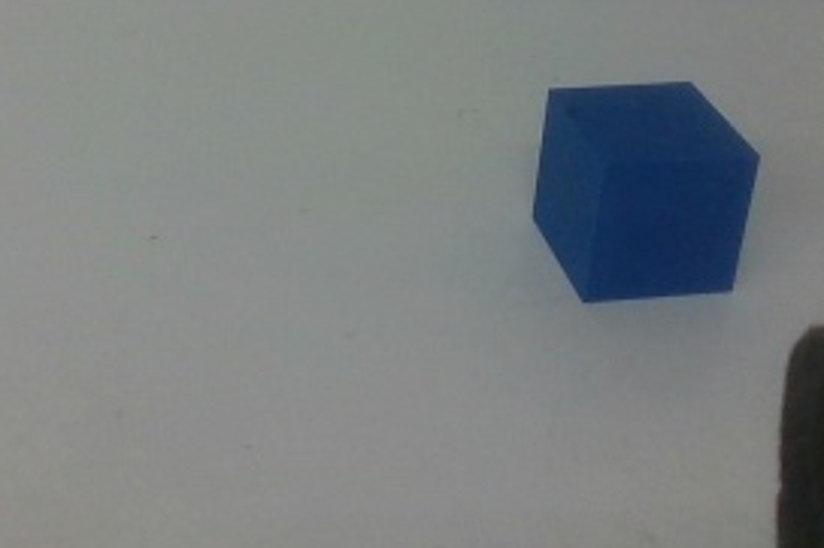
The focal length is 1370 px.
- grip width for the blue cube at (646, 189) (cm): 7
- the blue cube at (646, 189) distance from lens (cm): 42
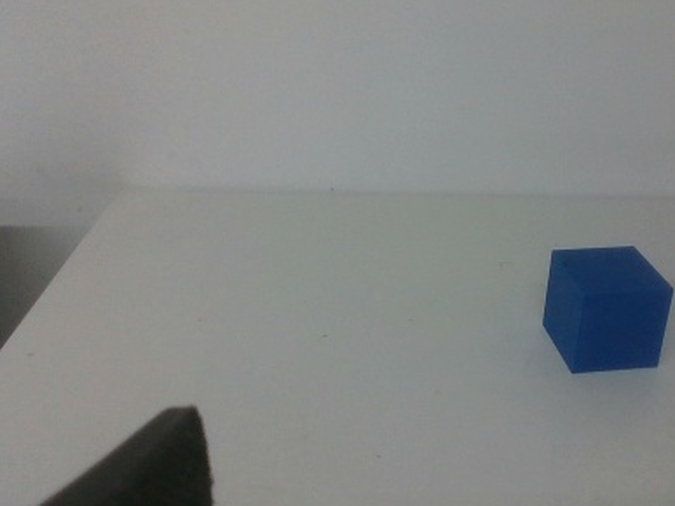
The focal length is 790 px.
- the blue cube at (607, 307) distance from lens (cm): 42
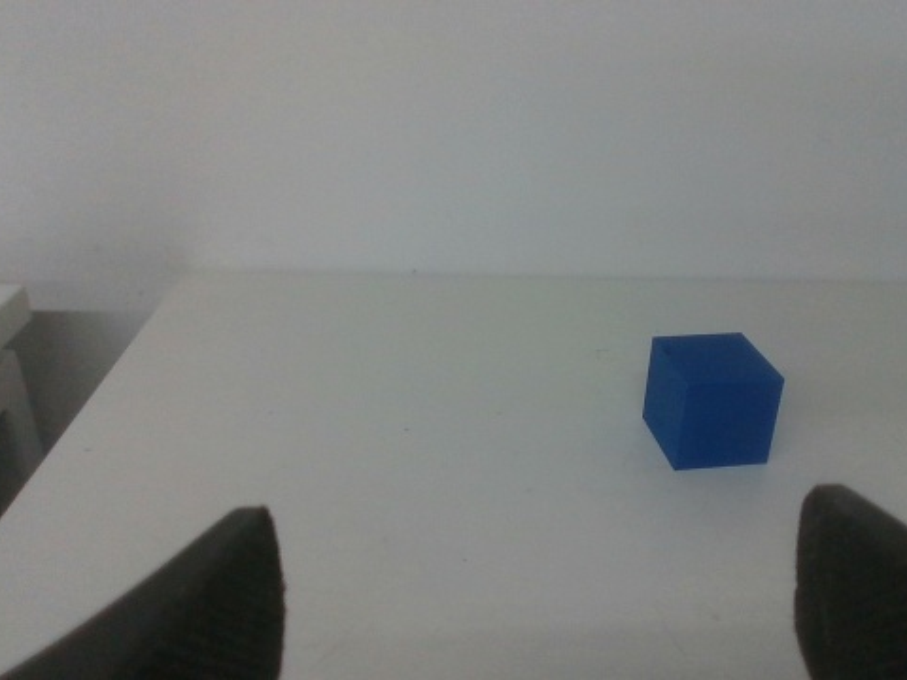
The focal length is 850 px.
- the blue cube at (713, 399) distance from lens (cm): 42
